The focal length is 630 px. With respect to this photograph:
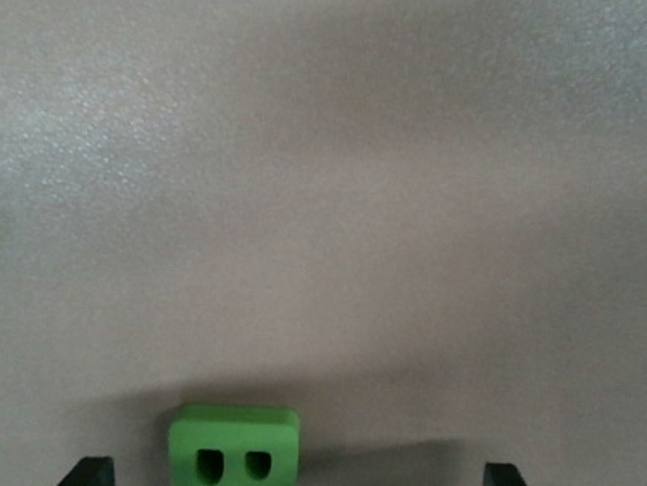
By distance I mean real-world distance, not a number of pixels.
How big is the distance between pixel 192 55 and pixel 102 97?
2.2 cm

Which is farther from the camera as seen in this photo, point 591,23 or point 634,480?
point 634,480

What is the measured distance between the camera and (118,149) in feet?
0.47

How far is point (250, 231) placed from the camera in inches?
5.70

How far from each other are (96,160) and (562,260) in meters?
0.11

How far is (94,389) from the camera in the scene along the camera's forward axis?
0.15 m

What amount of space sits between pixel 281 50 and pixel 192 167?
0.03 m

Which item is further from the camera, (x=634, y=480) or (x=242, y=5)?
(x=634, y=480)

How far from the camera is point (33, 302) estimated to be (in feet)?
0.49

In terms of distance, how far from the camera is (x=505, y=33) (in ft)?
0.44

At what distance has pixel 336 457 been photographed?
0.513 ft

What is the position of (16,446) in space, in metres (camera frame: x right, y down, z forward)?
(-0.078, 0.052, 0.158)

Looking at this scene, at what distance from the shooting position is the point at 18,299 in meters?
0.15

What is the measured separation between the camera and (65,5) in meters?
0.14

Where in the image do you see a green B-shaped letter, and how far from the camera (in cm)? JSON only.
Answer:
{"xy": [233, 452], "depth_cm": 14.7}

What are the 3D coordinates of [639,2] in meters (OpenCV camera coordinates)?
(0.067, -0.051, 0.131)

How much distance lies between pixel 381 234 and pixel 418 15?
48mm
